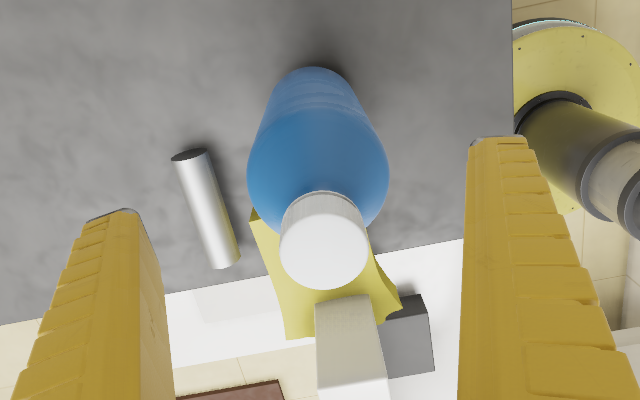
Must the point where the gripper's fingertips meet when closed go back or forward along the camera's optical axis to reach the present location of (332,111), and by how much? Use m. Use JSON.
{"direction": "forward", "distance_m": 0.035}

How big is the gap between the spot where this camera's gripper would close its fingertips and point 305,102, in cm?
7.0

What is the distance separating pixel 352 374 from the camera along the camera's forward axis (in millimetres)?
310

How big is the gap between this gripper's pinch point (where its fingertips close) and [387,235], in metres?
0.248

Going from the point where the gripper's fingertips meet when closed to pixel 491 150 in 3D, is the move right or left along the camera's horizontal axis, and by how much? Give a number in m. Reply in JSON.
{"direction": "right", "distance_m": 0.060}

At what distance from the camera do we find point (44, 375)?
8.4cm

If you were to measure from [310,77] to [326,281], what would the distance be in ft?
0.550

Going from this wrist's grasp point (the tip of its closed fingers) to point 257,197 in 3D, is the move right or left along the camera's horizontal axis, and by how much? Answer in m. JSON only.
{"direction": "left", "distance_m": 0.024}

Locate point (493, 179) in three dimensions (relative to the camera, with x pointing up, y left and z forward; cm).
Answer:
(0.6, -4.9, 12.3)

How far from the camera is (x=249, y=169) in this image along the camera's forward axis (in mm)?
210

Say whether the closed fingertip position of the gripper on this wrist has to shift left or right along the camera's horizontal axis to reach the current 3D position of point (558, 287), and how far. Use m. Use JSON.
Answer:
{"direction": "right", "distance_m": 0.047}

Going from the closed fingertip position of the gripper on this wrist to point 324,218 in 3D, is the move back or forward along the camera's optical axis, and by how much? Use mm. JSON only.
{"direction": "back", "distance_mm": 19}

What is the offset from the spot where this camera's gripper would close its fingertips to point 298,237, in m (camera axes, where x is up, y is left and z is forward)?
(-0.011, 0.002, -0.016)

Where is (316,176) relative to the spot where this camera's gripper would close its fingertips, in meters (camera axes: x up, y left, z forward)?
(0.012, -0.003, 0.013)

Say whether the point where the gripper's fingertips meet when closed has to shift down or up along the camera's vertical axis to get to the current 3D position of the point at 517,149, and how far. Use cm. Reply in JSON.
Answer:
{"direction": "up", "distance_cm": 1.8}

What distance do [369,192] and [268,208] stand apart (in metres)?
0.046

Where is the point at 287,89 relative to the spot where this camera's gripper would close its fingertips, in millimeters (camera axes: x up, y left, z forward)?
(70, 15, 102)

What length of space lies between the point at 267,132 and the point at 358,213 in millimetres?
66

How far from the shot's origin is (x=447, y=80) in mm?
349

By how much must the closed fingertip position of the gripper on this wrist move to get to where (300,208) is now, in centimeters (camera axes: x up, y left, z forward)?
(-0.1, 0.2, -1.0)
